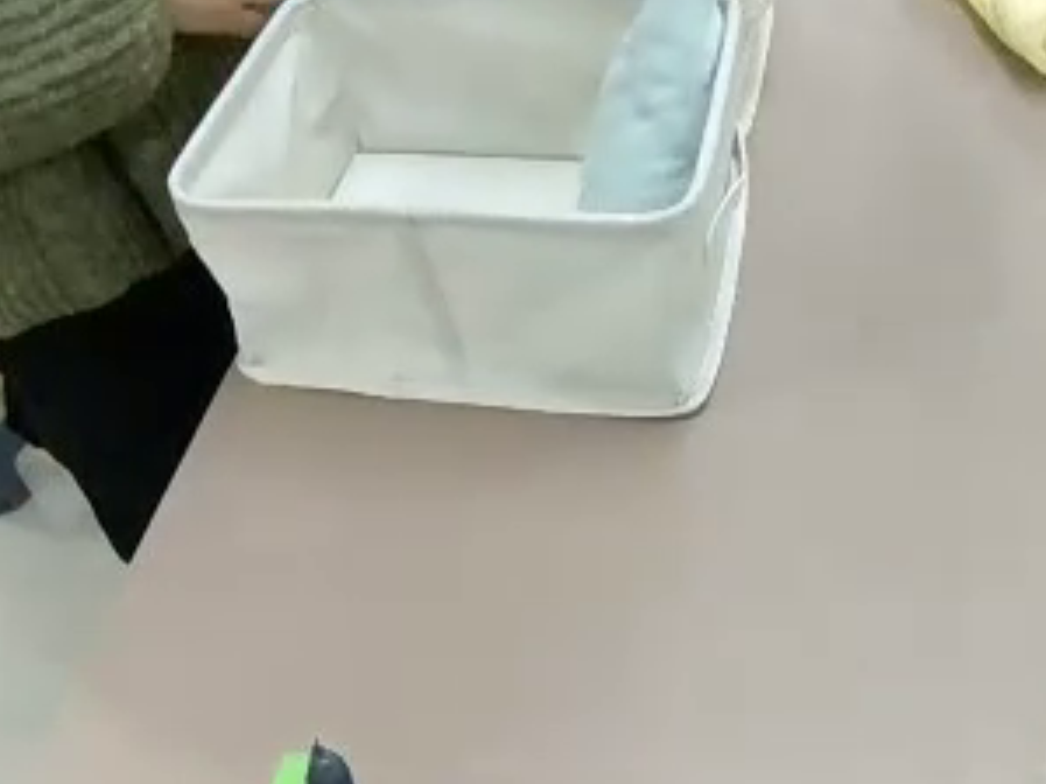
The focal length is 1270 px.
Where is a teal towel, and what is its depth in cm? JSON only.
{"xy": [652, 117], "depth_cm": 64.9}
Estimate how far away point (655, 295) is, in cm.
61.0
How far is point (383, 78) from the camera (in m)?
0.805
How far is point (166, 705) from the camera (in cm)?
59.3
